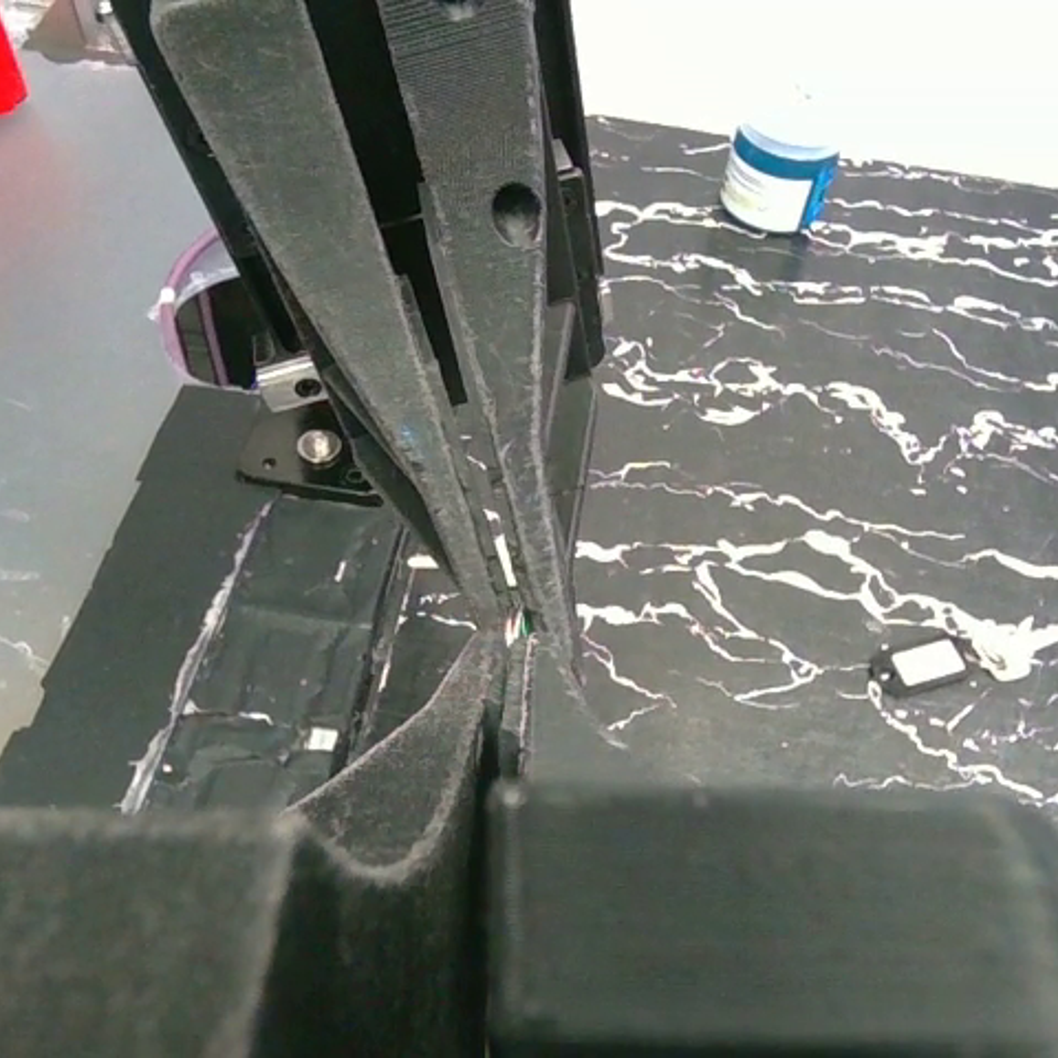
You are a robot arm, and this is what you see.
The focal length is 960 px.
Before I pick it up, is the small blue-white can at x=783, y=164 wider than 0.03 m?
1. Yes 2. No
1.
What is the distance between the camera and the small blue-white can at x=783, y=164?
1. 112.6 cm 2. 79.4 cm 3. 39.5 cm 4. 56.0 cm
4.
